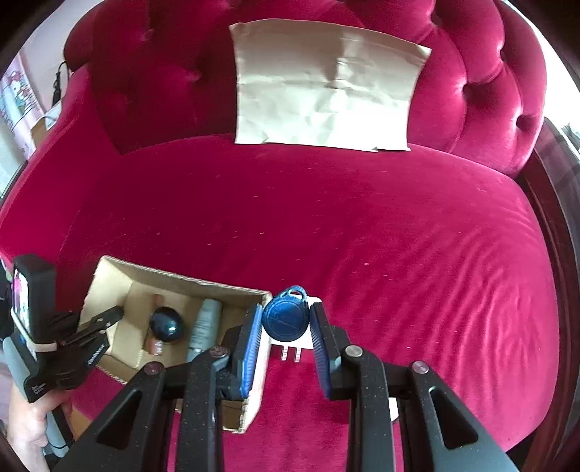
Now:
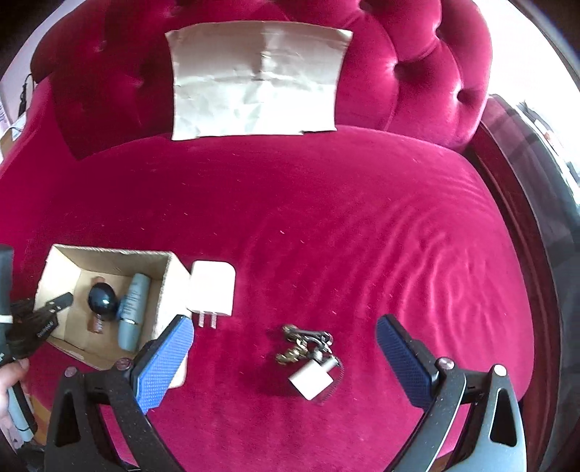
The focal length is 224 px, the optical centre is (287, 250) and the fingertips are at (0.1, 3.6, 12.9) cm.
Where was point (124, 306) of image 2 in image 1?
[194, 335]
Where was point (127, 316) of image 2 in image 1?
[197, 345]
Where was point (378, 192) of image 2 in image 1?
[450, 225]
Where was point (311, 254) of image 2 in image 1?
[392, 289]
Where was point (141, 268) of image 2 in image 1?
[215, 295]
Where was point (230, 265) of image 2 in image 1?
[317, 297]
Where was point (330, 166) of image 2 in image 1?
[406, 192]
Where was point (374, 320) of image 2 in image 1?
[440, 355]
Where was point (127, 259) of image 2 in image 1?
[201, 287]
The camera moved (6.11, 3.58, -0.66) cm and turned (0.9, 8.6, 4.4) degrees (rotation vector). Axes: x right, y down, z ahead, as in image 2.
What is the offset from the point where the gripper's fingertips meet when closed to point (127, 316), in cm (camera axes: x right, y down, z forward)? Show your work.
Match in image 1: (197, 345)
Lens distortion: significant, but it mostly cancels in the depth
With the camera's turn undone = (197, 345) rotated by (-0.9, -8.6, -4.4) degrees = (163, 365)
Shift in y = 365 − 316 = 49 px
Pixels from centre = 365 − 250 = 115 px
Depth = (focal length × move down − pixels from centre × move ahead) ÷ shift = (224 × 3.58 − 115 × (-0.66)) ÷ 49 = (801.92 − (-75.9)) ÷ 49 = 877.82 ÷ 49 = 17.9 cm
Right of the camera ≈ -16.5 cm
Down from the camera ≈ 6.7 cm
From the fingertips = (right, down, depth) − fingertips = (-16.5, 6.7, 17.9) − (0.1, 3.6, 12.9) = (-16.6, 3.1, 5.0) cm
If I closed now, would that point be between the fingertips? no
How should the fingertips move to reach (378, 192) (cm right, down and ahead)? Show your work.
Match in image 1: (450, 225)
Lens distortion: too large to triangulate
Depth ≈ 30.5 cm
Right of the camera ≈ 13.5 cm
Down from the camera ≈ -8.6 cm
From the fingertips = (right, down, depth) − fingertips = (13.5, -8.6, 30.5) − (0.1, 3.6, 12.9) = (13.4, -12.2, 17.6) cm
If I closed now, would that point be between the fingertips? no
